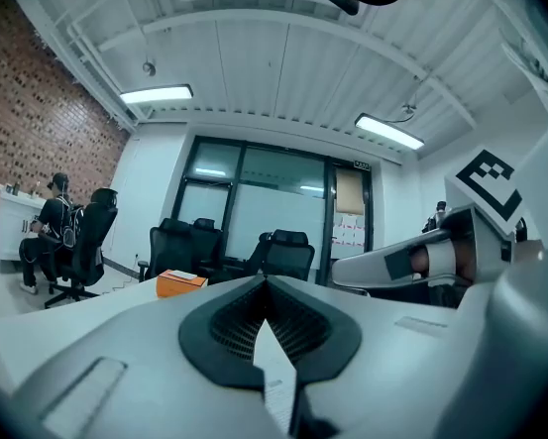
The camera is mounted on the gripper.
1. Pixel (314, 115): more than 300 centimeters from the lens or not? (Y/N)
N
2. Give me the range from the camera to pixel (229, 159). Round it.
About 234 centimeters
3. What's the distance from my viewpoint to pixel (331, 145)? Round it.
About 221 centimeters
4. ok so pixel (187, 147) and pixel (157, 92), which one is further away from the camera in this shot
Pixel (187, 147)
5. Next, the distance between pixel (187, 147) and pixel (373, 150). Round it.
About 324 centimeters
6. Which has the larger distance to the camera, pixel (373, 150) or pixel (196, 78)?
Pixel (373, 150)
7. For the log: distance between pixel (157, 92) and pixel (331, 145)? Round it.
About 261 centimeters
